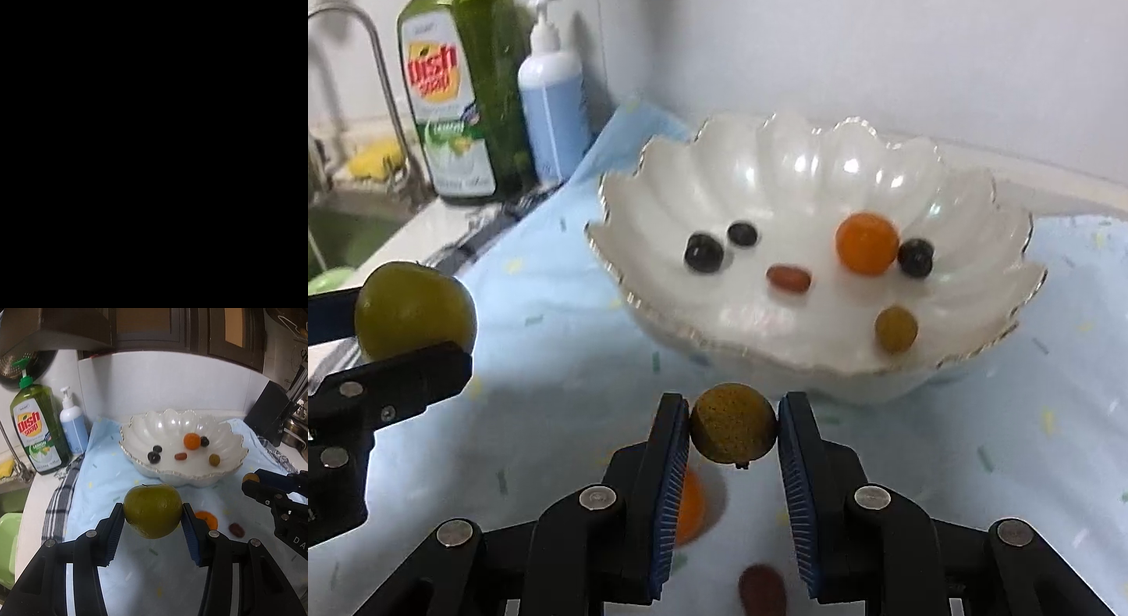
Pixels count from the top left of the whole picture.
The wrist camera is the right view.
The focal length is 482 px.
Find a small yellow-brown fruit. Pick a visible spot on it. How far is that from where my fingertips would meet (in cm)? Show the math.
Where the fingertips would meet: pixel (736, 409), depth ≈ 12.9 cm
Small yellow-brown fruit: pixel (732, 423), depth ≈ 11.6 cm
Forward = object depth - fingertip depth = 11.6 - 12.9 = -1.3 cm
Right of the fingertips ≈ -0.1 cm
Down from the fingertips ≈ 0.0 cm
Distance = √(forward² + right² + down²) = √((-1.3)² + (-0.1)² + 0.0²) = 1.3 cm
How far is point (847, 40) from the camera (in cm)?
36.4
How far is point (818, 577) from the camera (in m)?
0.06
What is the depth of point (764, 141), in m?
0.40
